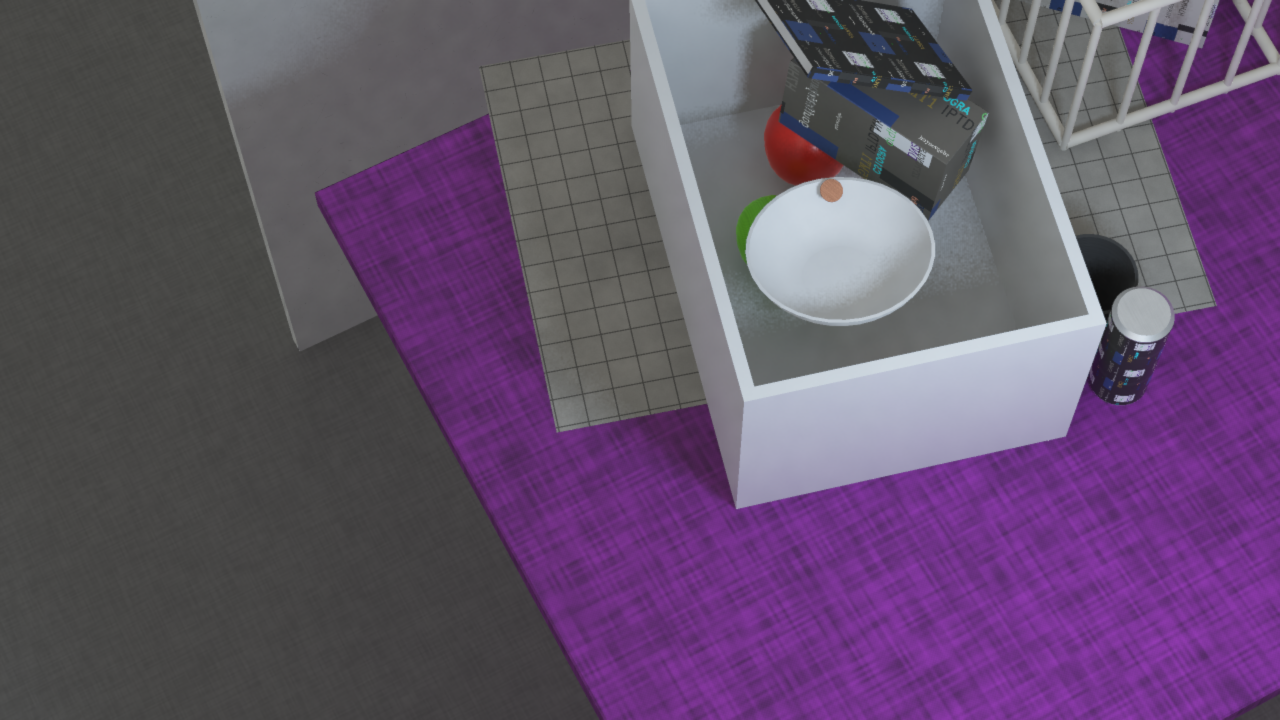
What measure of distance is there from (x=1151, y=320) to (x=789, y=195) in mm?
324

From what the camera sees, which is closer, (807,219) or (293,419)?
(807,219)

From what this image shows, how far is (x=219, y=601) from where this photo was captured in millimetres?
2946

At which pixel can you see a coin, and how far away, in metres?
(831, 190), 2.127 metres

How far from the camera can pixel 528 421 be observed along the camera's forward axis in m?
2.193

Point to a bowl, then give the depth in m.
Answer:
[840, 252], 2.128 m

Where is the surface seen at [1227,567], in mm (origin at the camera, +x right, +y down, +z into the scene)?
(505, 179, 2128)

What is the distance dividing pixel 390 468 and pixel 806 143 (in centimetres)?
97.2

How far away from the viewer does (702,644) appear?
6.891 ft

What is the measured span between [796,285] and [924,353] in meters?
0.174

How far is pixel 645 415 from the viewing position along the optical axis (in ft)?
7.200

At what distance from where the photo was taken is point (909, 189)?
2168 mm

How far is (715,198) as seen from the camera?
7.506ft

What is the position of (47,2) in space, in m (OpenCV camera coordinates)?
(-0.796, -0.480, 3.323)

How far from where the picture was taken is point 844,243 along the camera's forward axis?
84.01 inches

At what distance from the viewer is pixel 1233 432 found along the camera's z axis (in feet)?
7.165

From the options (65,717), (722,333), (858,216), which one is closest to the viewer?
(722,333)

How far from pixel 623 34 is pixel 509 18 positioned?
191 millimetres

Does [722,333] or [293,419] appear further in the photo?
[293,419]
